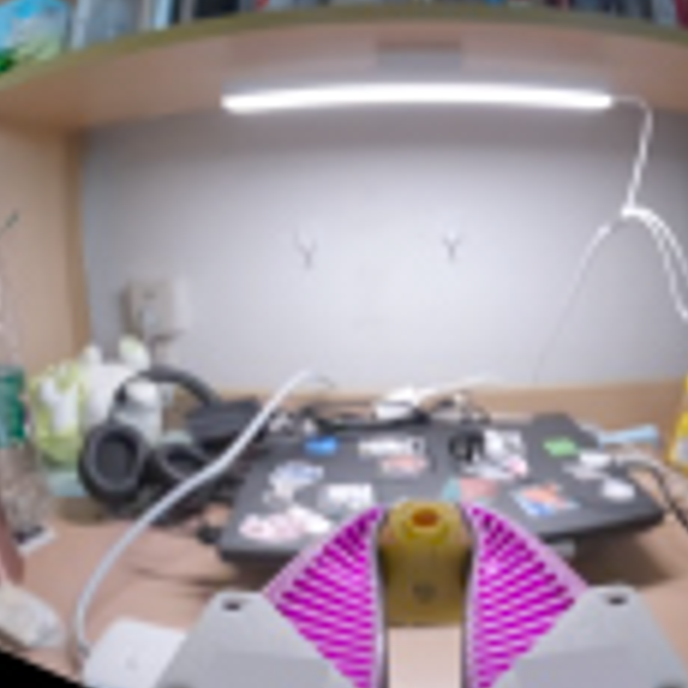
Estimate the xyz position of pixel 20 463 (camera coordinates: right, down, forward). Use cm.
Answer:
(-32.8, 12.4, 43.9)

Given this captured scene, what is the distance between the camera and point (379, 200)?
76.6 cm

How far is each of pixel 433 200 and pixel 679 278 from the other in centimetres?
43.5

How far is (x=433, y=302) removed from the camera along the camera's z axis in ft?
2.599

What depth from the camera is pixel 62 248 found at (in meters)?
0.676

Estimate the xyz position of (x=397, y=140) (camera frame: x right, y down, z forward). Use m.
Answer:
(0.076, -0.304, 0.742)

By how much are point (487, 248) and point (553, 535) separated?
1.682 ft

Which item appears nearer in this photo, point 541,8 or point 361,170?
point 541,8

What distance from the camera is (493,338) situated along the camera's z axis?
0.796m

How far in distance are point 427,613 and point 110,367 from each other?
57.3 centimetres

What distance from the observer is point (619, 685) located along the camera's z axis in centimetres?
6.2

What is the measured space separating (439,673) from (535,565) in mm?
251

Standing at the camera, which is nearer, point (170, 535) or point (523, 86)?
point (170, 535)

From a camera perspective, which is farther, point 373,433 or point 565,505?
point 373,433

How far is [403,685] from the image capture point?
28.5cm

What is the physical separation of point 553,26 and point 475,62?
11.8 centimetres

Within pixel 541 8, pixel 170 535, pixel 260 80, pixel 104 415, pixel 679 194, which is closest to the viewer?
pixel 541 8

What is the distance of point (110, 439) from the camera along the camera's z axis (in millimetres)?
524

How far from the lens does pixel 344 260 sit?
2.592 feet

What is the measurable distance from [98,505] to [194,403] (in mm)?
196

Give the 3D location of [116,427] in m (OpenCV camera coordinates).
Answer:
(-0.247, 0.092, 0.523)

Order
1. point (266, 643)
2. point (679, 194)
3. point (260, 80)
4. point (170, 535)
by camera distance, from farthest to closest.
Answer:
1. point (679, 194)
2. point (260, 80)
3. point (170, 535)
4. point (266, 643)

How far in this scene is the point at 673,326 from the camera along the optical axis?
0.762m
